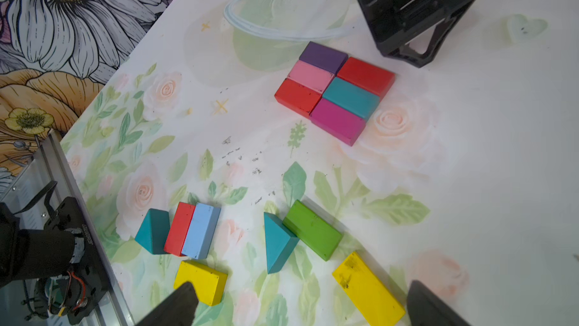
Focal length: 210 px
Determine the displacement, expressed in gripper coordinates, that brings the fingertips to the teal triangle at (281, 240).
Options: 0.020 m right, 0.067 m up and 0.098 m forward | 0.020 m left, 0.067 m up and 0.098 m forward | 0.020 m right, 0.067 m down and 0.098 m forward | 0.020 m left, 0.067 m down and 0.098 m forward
0.020 m left, 0.067 m down and 0.098 m forward
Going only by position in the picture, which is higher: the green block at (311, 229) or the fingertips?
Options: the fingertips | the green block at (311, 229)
the green block at (311, 229)
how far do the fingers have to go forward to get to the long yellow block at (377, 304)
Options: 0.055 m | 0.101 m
0.055 m
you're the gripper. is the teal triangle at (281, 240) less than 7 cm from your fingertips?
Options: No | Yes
No
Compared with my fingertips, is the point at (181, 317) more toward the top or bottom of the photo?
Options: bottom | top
bottom
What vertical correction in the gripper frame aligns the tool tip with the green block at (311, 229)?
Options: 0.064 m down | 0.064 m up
0.064 m down
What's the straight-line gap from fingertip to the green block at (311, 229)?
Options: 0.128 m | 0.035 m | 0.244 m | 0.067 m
0.128 m
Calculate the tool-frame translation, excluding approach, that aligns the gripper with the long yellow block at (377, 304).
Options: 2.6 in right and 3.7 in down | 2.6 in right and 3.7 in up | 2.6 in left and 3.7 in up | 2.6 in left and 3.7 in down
2.6 in right and 3.7 in down
